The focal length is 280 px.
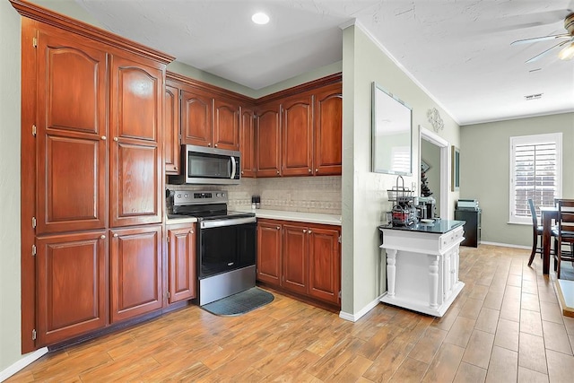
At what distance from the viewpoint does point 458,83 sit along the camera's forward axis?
3984 mm

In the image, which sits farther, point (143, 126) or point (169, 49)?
point (169, 49)

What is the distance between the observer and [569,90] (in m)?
4.17

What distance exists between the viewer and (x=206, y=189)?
11.9ft

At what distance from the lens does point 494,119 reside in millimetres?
5969

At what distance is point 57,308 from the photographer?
6.59 feet

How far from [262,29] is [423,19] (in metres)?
1.45

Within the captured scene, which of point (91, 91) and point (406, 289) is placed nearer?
point (91, 91)

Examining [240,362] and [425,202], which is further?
[425,202]

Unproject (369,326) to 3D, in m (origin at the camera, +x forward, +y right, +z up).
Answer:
(2.48, 0.73, -1.19)

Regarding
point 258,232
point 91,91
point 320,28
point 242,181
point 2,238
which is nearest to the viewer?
point 2,238

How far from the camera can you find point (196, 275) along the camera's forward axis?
2.91 metres

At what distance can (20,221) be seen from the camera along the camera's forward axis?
6.13ft

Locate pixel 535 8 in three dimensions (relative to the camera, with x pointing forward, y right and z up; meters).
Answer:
(2.30, 2.05, 1.51)

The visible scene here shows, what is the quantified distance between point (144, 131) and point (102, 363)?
1.82 metres

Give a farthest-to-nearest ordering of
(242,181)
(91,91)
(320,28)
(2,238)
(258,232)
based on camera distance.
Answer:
(242,181) > (258,232) > (320,28) > (91,91) > (2,238)

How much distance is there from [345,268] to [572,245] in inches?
162

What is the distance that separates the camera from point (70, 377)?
70.9 inches

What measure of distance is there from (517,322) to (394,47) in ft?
9.54

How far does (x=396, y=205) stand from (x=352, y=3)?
76.8 inches

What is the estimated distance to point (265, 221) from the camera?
11.0 ft

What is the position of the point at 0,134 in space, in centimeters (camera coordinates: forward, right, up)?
(179, -183, 36)

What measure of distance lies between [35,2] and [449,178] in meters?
6.32
